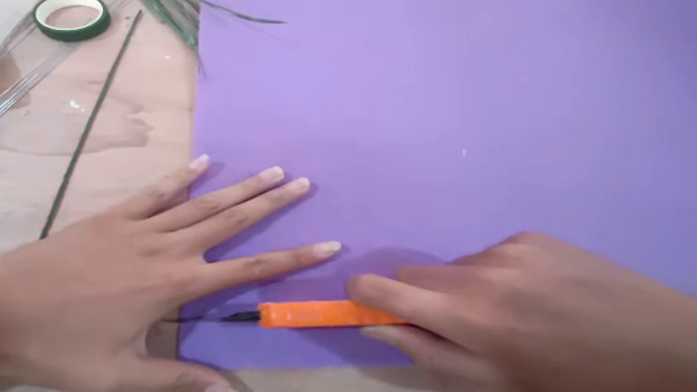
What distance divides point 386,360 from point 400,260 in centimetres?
6.9

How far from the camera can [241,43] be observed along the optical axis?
284 mm

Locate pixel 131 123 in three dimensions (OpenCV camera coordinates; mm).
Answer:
(-145, -64, 249)

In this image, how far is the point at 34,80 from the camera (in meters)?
0.24

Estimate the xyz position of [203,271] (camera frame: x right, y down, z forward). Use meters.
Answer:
(-0.072, 0.050, 0.196)

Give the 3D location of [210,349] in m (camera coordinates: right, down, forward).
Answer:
(-0.072, 0.104, 0.206)

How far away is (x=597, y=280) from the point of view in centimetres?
19.3

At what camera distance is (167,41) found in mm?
282

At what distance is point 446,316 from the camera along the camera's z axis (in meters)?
0.18

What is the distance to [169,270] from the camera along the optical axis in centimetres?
18.7

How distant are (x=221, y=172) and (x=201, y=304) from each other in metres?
0.10

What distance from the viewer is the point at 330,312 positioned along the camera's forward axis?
201 millimetres

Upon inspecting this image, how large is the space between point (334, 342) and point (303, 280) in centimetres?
4.3

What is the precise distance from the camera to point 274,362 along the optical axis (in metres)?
0.21

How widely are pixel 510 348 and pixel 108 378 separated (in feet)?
0.52

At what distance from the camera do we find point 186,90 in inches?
10.62

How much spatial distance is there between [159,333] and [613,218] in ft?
0.92
